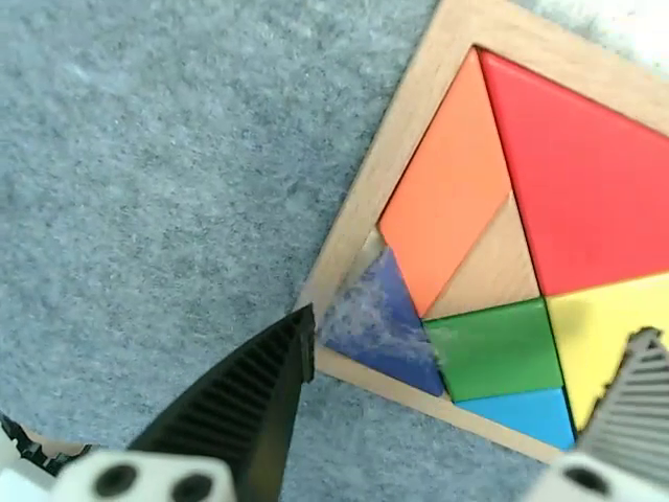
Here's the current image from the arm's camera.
Guess how far the spot at pixel [553, 312] is from the lens. Tell me briefly.
Answer: Roughly 5.4 inches.
Need to know how much deeper the spot at pixel [86, 347] is than the spot at pixel [325, 146]. Tell me briefly.
Answer: 2.2 inches.
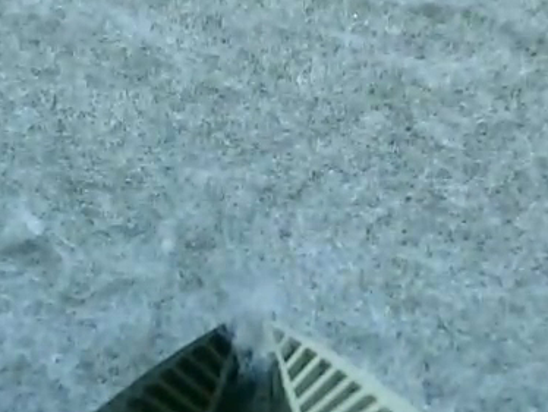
Guess how far the spot at pixel [59, 313] is from the lens. Tell me briefly.
Answer: Roughly 5.5 inches.
